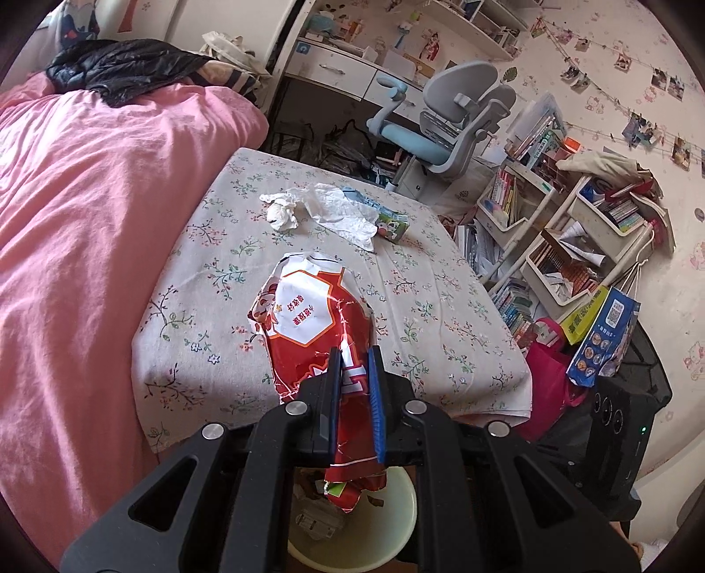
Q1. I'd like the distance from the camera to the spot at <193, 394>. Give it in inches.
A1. 7.0 inches

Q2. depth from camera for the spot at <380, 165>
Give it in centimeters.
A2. 168.9 centimeters

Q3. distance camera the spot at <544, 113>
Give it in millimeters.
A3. 753 millimeters

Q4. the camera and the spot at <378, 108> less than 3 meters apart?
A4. yes

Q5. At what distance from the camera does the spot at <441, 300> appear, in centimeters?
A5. 38.9 centimeters

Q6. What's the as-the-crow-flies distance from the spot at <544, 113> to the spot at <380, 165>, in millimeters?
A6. 1128 millimeters

